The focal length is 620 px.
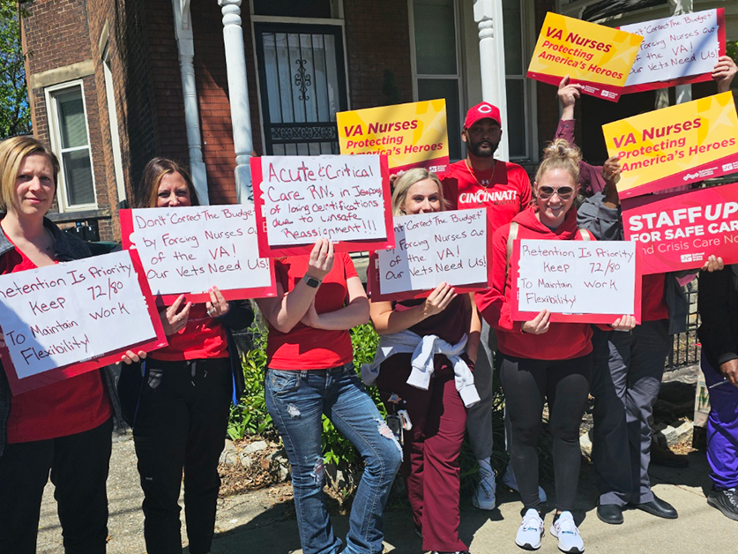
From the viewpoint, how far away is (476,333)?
3.30 m

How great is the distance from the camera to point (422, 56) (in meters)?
9.35

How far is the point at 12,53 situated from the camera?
2411cm

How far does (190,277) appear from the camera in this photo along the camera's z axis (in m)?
2.61

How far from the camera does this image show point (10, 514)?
2.31 metres

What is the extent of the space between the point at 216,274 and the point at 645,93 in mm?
10668

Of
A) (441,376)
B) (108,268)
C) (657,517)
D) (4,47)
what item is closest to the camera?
(108,268)

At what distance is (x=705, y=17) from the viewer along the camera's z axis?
3.74m

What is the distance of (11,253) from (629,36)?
3626 mm

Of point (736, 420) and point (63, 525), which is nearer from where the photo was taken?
point (63, 525)

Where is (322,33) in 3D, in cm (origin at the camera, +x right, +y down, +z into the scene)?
(-66, -342, 877)

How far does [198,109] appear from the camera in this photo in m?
7.89

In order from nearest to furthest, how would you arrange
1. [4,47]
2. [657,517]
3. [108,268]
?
[108,268], [657,517], [4,47]

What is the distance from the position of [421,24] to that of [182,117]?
12.7ft

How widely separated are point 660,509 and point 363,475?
1914 millimetres

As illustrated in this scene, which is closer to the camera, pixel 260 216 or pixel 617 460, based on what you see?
pixel 260 216

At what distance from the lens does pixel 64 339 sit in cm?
229

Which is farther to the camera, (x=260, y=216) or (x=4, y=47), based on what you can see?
(x=4, y=47)

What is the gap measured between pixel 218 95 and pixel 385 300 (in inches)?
234

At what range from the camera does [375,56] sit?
8850 millimetres

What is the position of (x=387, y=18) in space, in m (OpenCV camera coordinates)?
(0.26, -3.67, 8.89)

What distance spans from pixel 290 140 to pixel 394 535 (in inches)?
246

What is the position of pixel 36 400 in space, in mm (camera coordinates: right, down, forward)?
(-1250, 462, 2310)
